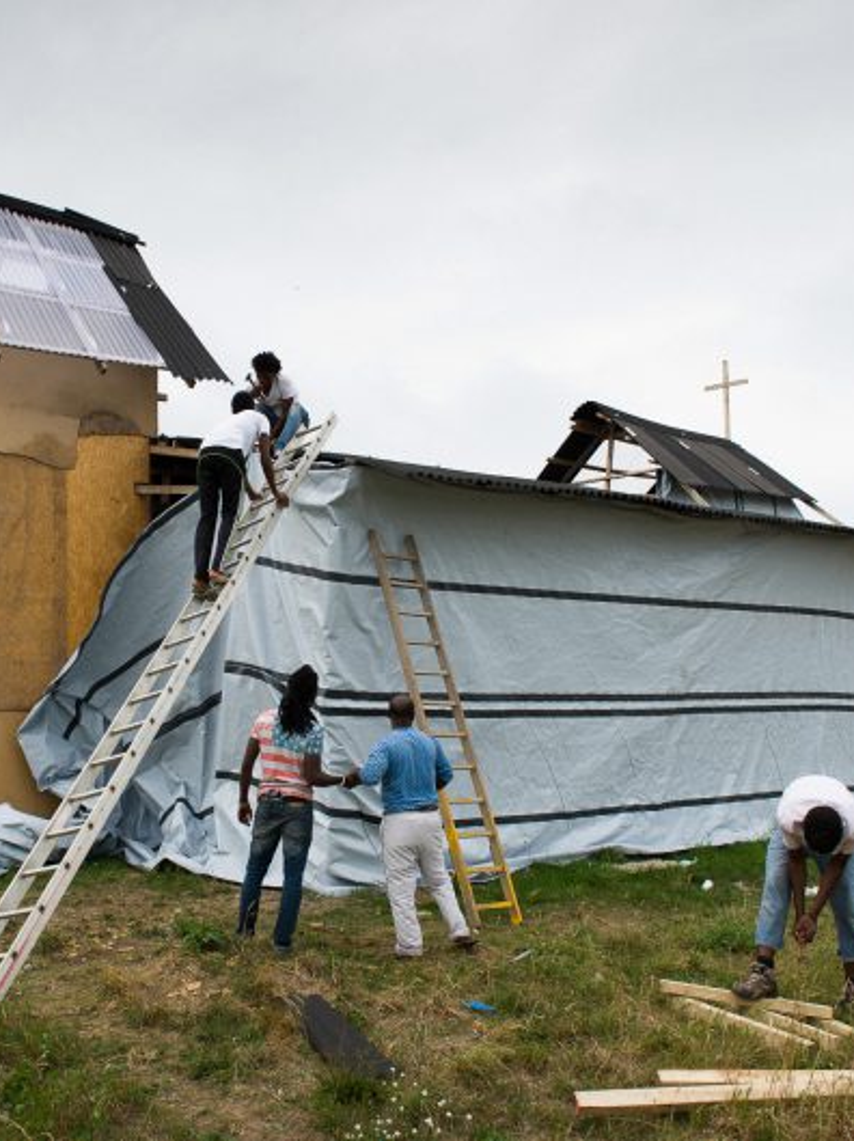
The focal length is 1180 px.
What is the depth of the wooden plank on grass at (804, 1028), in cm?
511.7
